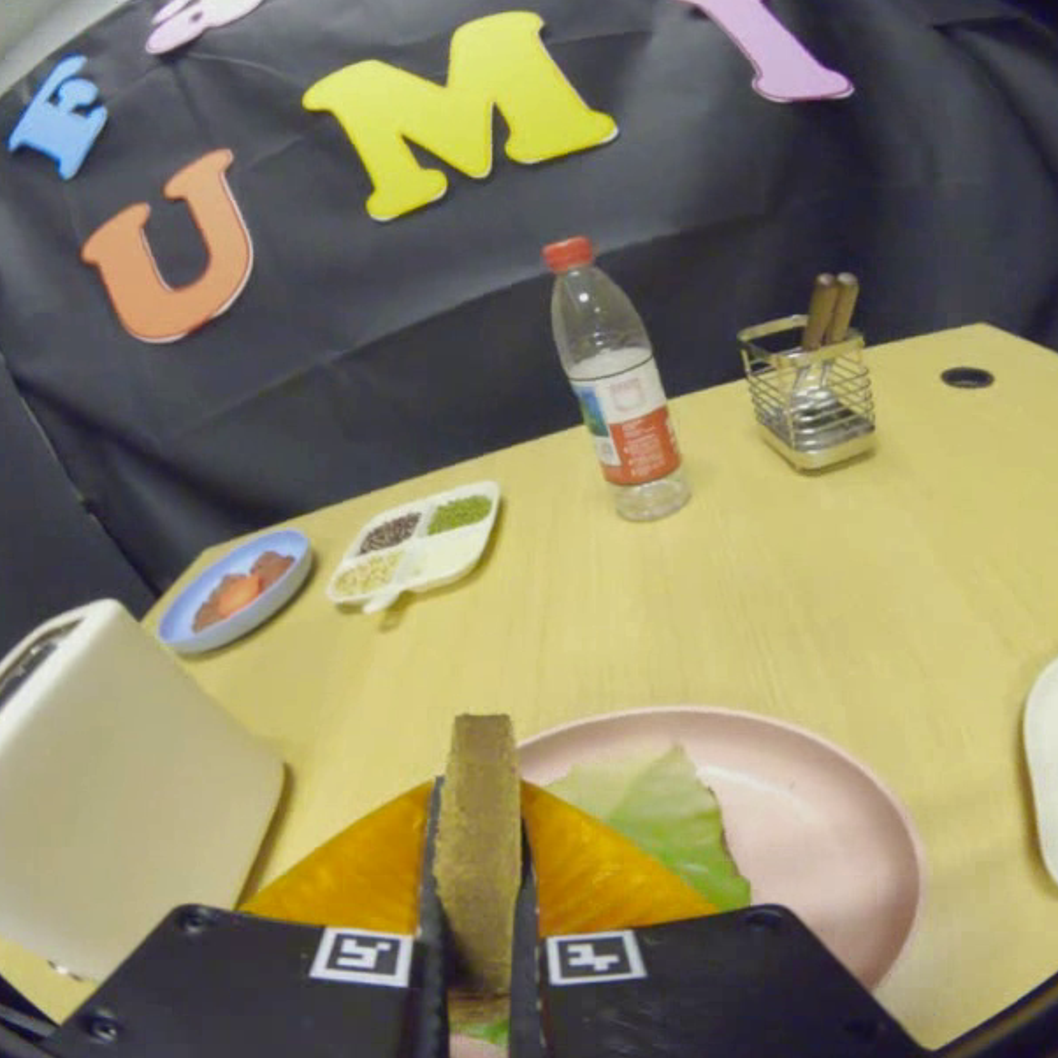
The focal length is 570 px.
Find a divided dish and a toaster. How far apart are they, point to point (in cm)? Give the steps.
Divided dish: at (417, 545), depth ≈ 49.7 cm
Toaster: at (88, 798), depth ≈ 16.4 cm
Difference across the image ≈ 15.5 cm
Depth difference = 49.7 − 16.4 = 33.3 cm
Distance = √(difference across the image² + depth difference²) = √(15.5² + 33.3²) = 36.7 cm
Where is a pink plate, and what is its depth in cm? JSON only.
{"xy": [819, 823], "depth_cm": 15.8}
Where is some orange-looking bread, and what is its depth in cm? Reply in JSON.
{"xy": [589, 884], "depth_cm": 8.6}
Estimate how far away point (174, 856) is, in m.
0.186
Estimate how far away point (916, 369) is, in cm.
48.7
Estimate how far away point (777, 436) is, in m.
0.423
